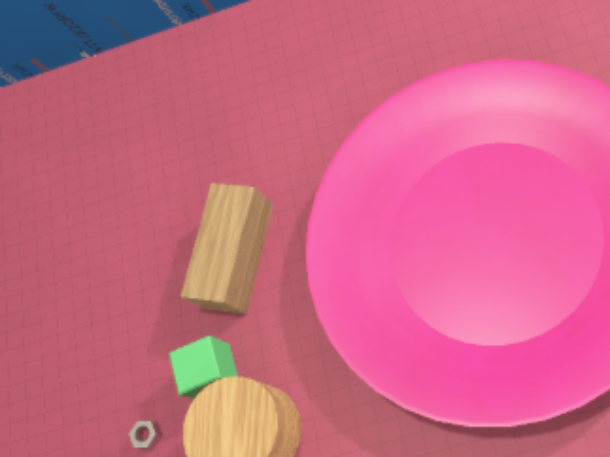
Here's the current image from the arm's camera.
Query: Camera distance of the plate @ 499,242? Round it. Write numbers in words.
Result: Forty-four centimetres.
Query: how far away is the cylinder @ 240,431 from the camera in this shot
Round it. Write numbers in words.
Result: Forty-three centimetres.
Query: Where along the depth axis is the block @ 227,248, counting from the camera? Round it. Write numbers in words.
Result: Forty-eight centimetres.
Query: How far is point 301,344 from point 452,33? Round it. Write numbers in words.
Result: Twenty-four centimetres.
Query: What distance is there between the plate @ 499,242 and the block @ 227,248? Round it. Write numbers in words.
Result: Seventeen centimetres.
